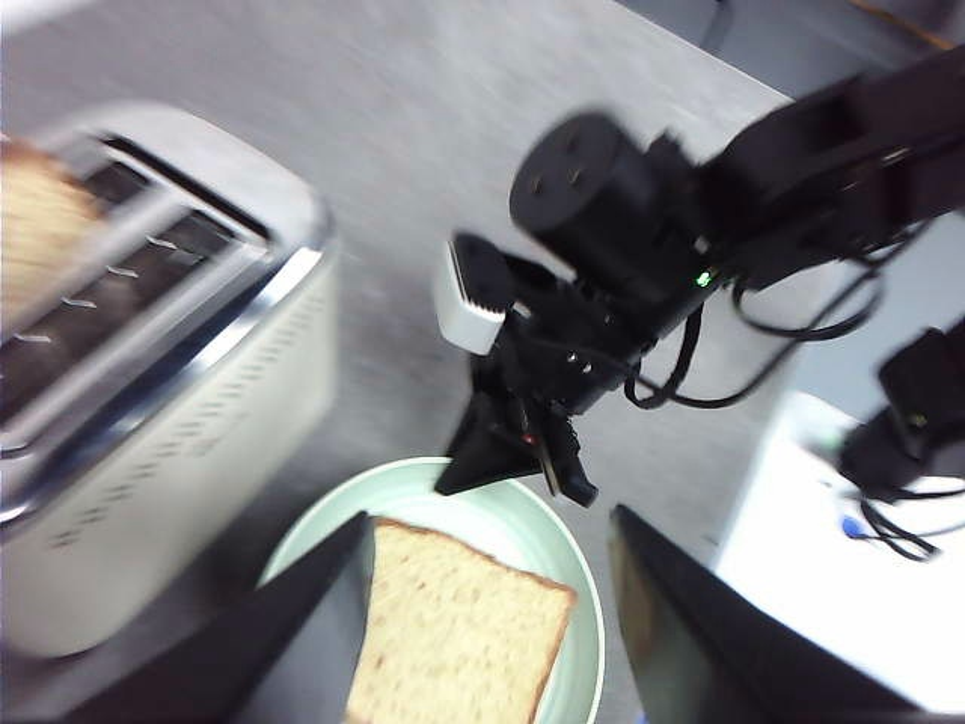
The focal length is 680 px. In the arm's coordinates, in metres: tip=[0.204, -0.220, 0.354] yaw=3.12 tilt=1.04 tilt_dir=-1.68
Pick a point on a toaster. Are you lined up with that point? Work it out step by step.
Toaster: pixel (162, 383)
Spot straight below the gripper: below the image
Offset right in the image ≈ -0.125 m
Offset up in the image ≈ 0.123 m
Image right, in the arm's axes = (cos(yaw), sin(yaw)) = (cos(3.12), sin(3.12)) = (-1.000, 0.022)
Image up, in the arm's axes = (-sin(yaw), cos(yaw)) = (-0.022, -1.000)
Move = offset right × image right + offset up × image up = -0.125 × (-1.000, 0.022) + 0.123 × (-0.022, -1.000) = (0.122, -0.126) m
Goal = tip + move = (0.204, -0.220) + (0.122, -0.126) = (0.326, -0.346) m
Distance to move = √(0.122² + (-0.126)²) = 0.175 m
Lined up (within 0.02 m)? 0.175 ≥ 0.02, so no
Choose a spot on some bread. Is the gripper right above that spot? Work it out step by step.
Bread: pixel (463, 632)
Spot straight below the gripper: below the image
Offset right in the image ≈ 0.016 m
Offset up in the image ≈ 0.052 m
Image right, in the arm's axes = (cos(yaw), sin(yaw)) = (cos(3.12), sin(3.12)) = (-1.000, 0.022)
Image up, in the arm's axes = (-sin(yaw), cos(yaw)) = (-0.022, -1.000)
Move = offset right × image right + offset up × image up = 0.016 × (-1.000, 0.022) + 0.052 × (-0.022, -1.000) = (-0.017, -0.052) m
Goal = tip + move = (0.204, -0.220) + (-0.017, -0.052) = (0.187, -0.272) m
Distance to move = √((-0.017)² + (-0.052)²) = 0.055 m
Lined up (within 0.02 m)? 0.055 ≥ 0.02, so no
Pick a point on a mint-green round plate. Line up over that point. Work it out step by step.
Mint-green round plate: pixel (501, 519)
Spot straight below the gripper: below the image
Offset right in the image ≈ 0.043 m
Offset up in the image ≈ 0.139 m
Image right, in the arm's axes = (cos(yaw), sin(yaw)) = (cos(3.12), sin(3.12)) = (-1.000, 0.022)
Image up, in the arm's axes = (-sin(yaw), cos(yaw)) = (-0.022, -1.000)
Move = offset right × image right + offset up × image up = 0.043 × (-1.000, 0.022) + 0.139 × (-0.022, -1.000) = (-0.046, -0.138) m
Goal = tip + move = (0.204, -0.220) + (-0.046, -0.138) = (0.158, -0.358) m
Distance to move = √((-0.046)² + (-0.138)²) = 0.145 m
Lined up before the move (within 0.02 m)? 0.145 ≥ 0.02, so no
